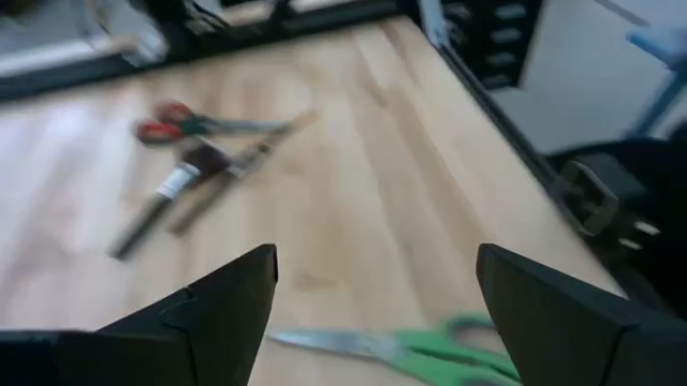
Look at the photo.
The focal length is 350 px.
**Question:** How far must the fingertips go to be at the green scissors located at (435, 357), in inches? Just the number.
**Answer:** 6.2

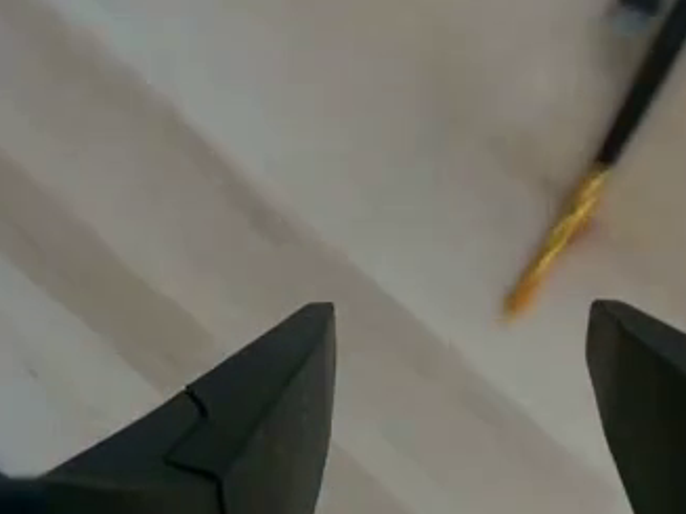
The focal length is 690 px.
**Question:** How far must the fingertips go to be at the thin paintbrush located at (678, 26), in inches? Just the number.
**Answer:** 3.0

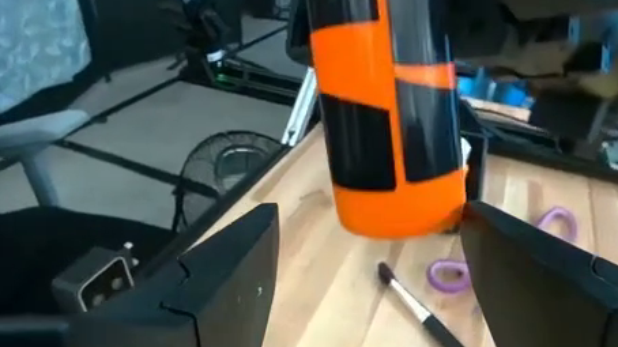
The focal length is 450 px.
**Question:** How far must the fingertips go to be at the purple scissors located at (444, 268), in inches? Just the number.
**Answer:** 12.8

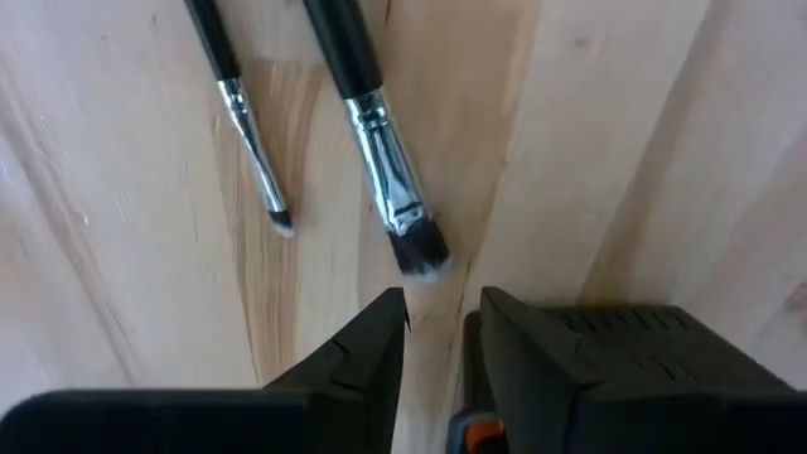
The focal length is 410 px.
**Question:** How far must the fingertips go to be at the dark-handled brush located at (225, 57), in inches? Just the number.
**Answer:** 3.4

